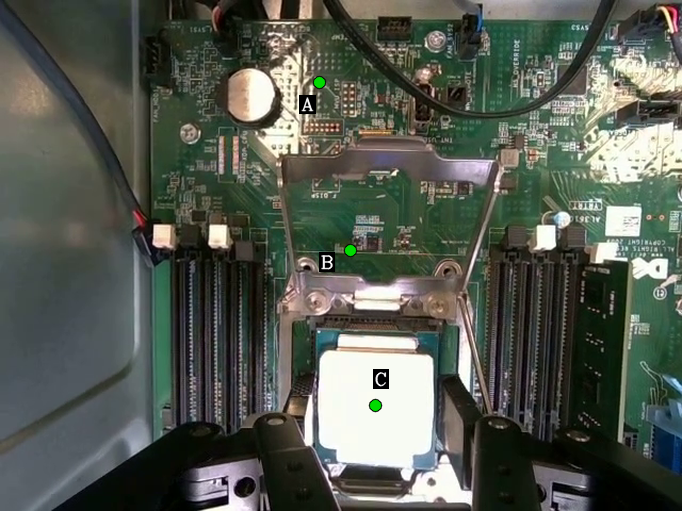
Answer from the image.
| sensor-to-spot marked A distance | 16.3 centimetres |
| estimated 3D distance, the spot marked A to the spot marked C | 12.3 centimetres |
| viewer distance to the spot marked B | 16.7 centimetres |
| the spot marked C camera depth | 14.8 centimetres |
